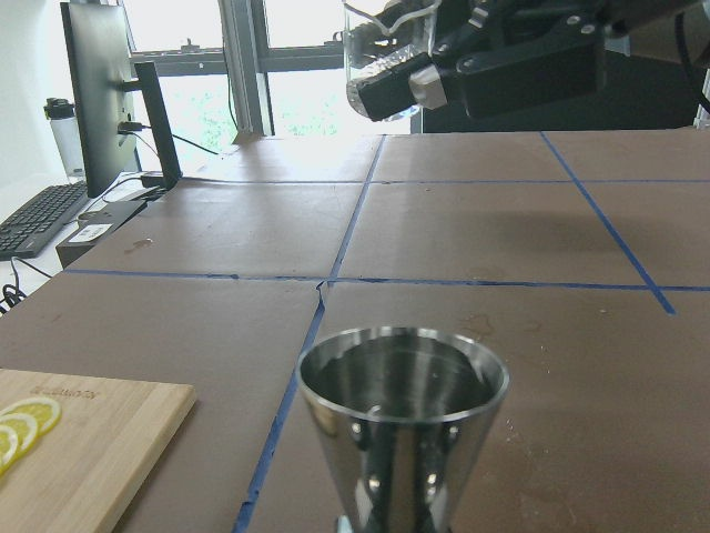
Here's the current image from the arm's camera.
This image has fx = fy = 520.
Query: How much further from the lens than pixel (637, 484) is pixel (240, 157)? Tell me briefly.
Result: Measured from the camera, pixel (240, 157) sits behind pixel (637, 484) by 868mm.
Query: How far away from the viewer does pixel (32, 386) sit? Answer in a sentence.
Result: The distance between the camera and pixel (32, 386) comes out to 491mm.
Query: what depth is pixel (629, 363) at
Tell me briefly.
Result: The range from the camera to pixel (629, 363) is 505mm.
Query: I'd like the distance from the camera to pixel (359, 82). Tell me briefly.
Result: In this image, the depth of pixel (359, 82) is roughly 257mm.
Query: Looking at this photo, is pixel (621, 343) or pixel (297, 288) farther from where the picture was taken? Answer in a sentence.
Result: In terms of distance to the camera, between pixel (621, 343) and pixel (297, 288) the larger belongs to pixel (297, 288).
